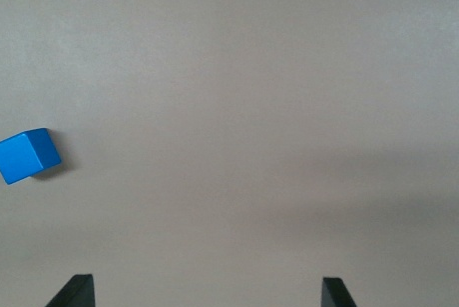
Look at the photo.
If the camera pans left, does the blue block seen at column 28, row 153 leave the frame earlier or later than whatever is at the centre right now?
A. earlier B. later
B.
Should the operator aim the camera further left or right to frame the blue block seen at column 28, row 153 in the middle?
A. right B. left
B.
